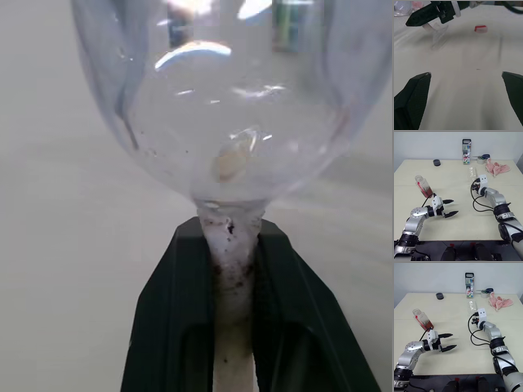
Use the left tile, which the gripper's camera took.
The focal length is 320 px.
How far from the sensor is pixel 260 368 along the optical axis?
0.069 m

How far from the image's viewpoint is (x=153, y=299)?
0.205 feet

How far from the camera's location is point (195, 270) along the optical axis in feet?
0.218

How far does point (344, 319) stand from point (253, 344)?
22 mm

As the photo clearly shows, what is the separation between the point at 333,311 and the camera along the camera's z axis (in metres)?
0.063

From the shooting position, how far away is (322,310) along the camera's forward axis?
6.2cm

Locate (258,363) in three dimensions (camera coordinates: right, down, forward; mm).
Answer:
(14, 36, 70)

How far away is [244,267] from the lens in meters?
0.072

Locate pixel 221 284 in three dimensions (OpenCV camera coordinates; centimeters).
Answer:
(0.6, 2.0, 7.2)

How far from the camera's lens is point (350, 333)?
0.061 metres

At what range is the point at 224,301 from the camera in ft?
0.239

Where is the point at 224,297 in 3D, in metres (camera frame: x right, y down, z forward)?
(0.006, 0.023, 0.073)

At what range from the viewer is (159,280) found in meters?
0.066
